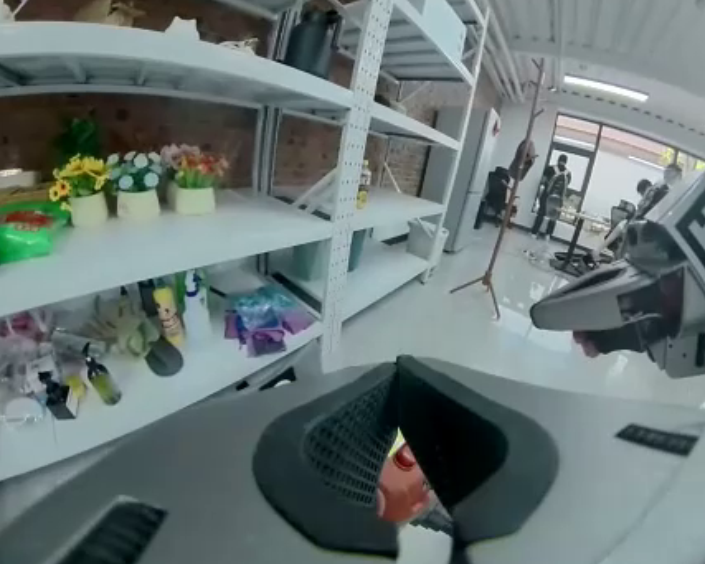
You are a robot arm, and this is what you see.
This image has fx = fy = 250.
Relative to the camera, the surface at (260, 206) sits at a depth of 88.2 cm.
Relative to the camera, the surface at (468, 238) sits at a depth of 262.9 cm.
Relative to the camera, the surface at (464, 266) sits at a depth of 223.6 cm.
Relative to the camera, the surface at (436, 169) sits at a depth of 224.5 cm.
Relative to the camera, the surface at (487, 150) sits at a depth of 202.5 cm.
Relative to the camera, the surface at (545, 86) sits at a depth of 287.6 cm.
